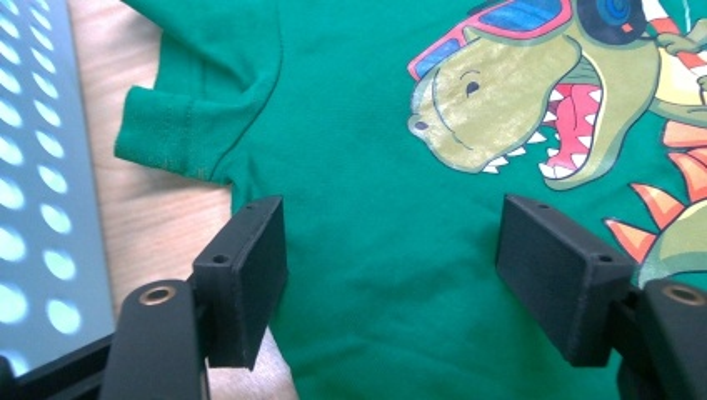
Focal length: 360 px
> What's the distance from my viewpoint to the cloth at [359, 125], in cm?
The depth of the cloth at [359, 125] is 12.9 centimetres.
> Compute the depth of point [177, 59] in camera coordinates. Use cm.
The range from the camera to point [177, 59] is 15.2 centimetres.
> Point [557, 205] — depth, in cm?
Along the camera's viewing axis, point [557, 205] is 10.8 centimetres out.
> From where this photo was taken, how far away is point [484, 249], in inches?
Along the camera's viewing axis, point [484, 249] is 3.7 inches out.
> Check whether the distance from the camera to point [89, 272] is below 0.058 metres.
no
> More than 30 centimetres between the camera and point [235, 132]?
no
